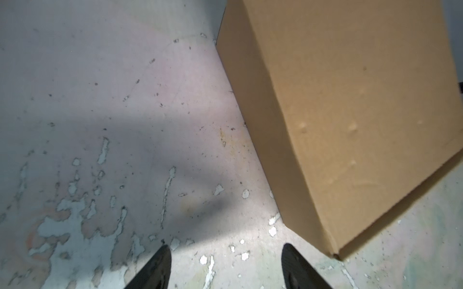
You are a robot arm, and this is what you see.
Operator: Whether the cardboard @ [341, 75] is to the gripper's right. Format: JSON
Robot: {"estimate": true}
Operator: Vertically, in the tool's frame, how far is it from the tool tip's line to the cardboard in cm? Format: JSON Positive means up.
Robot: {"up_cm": 8.5}
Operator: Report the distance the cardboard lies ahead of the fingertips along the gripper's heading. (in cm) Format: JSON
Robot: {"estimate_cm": 4.1}
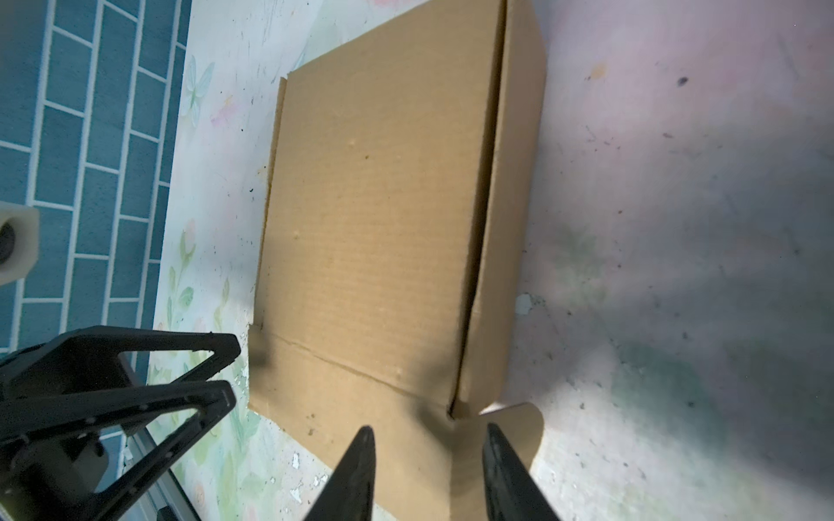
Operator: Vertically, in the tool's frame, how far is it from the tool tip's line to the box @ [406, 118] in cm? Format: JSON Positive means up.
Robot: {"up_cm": 8.6}
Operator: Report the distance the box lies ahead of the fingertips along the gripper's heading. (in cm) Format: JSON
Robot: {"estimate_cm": 7.4}
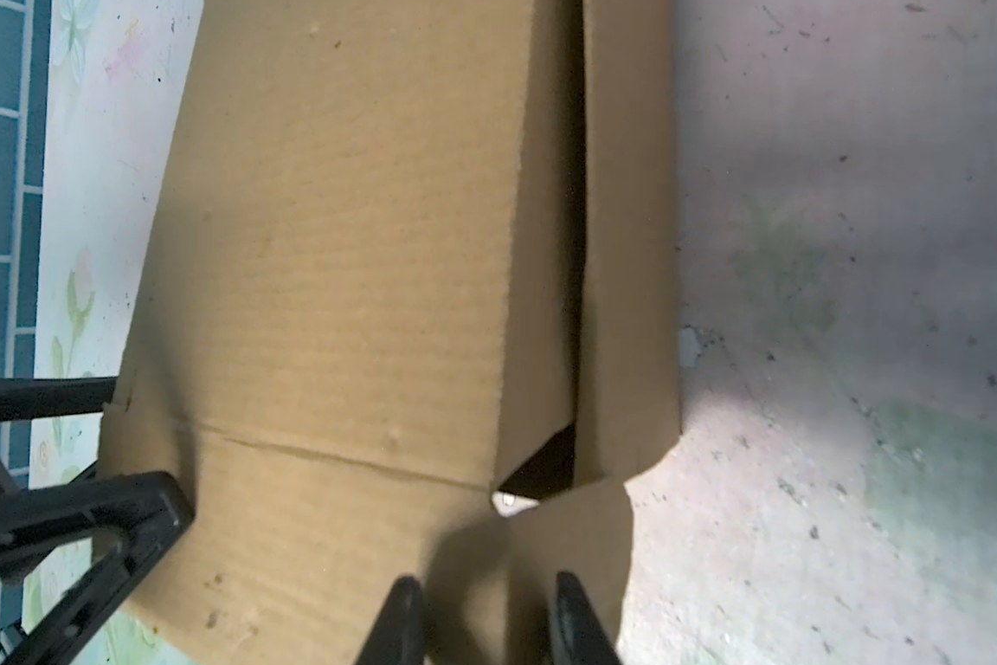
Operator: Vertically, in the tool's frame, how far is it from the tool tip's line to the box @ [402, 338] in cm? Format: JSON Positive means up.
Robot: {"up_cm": 2.7}
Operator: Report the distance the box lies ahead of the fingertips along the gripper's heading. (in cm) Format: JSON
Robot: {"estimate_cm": 3.2}
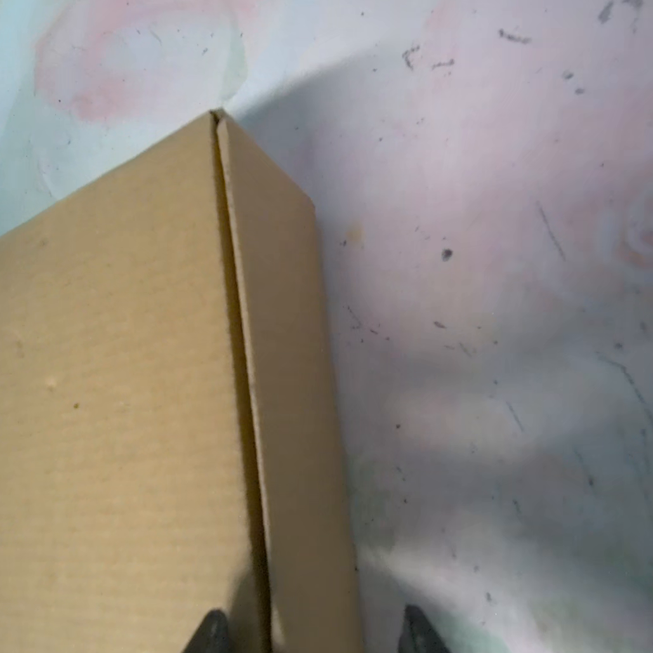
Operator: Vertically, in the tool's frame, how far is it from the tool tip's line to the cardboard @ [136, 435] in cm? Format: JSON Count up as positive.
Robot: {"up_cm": 2.3}
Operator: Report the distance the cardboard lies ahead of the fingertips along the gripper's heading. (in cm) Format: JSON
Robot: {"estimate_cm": 3.8}
